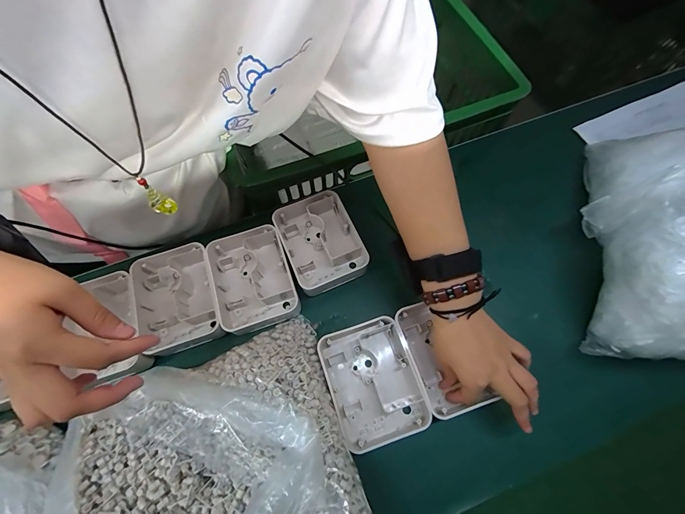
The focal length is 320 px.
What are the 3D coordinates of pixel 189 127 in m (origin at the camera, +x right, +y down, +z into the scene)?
(-0.119, -0.101, 0.248)

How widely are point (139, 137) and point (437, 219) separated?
0.827 feet

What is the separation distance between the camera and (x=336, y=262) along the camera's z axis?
452mm

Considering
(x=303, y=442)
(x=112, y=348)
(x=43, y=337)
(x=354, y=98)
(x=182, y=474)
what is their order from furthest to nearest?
(x=182, y=474) > (x=303, y=442) > (x=354, y=98) > (x=112, y=348) > (x=43, y=337)

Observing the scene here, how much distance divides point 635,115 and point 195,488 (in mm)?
830

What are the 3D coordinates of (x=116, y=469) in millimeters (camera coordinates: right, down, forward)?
(-221, 208, 313)

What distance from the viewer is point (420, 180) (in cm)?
30.2

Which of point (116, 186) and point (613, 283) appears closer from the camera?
point (116, 186)

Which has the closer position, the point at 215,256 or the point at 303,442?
the point at 303,442

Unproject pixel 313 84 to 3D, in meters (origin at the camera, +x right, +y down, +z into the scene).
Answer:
(-0.022, -0.132, 0.243)

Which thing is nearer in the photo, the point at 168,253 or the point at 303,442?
the point at 303,442

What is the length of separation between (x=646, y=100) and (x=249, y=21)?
0.730 metres

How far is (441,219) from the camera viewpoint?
31.3cm

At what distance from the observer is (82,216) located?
13.54 inches

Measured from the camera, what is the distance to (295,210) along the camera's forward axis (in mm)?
468

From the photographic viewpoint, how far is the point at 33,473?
30.5 centimetres

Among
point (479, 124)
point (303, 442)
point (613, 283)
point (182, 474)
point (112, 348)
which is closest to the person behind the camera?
point (112, 348)

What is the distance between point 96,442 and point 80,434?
1.8cm

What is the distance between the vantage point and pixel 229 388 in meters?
0.317

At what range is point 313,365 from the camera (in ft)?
1.221

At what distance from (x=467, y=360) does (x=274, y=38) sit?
1.039ft

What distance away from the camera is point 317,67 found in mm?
231

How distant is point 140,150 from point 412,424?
37.9cm
